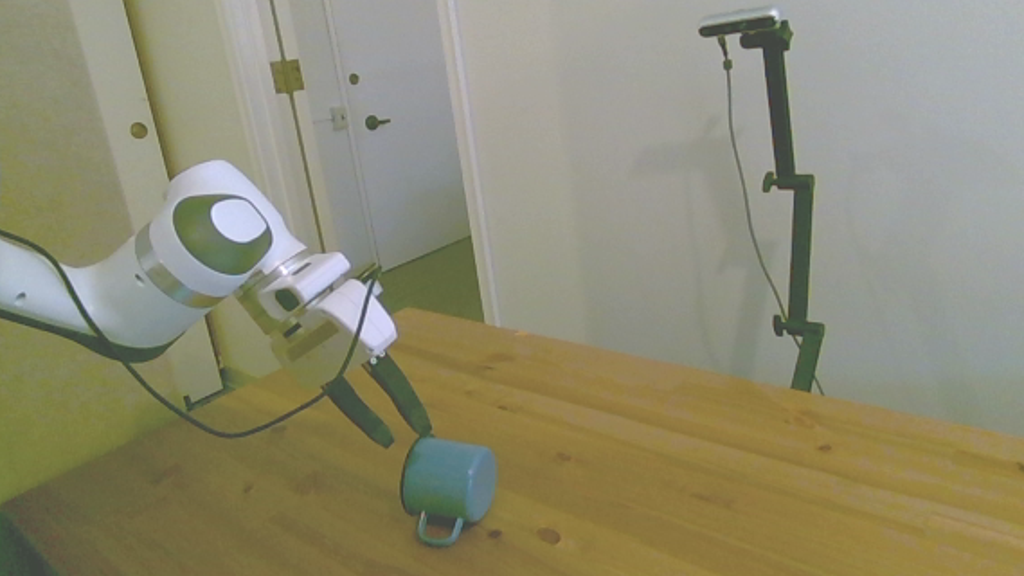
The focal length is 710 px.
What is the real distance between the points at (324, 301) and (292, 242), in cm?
9.7
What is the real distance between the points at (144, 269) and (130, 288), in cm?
2.3
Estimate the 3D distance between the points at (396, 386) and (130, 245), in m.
0.28
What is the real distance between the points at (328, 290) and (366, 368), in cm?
9.0
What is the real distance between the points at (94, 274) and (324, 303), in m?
0.20
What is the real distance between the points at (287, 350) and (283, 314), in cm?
10.7
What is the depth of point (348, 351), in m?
0.70
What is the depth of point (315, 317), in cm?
69.5
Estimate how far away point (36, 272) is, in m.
0.58
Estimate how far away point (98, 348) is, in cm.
63.0
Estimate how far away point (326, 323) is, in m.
0.70
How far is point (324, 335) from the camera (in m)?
0.71
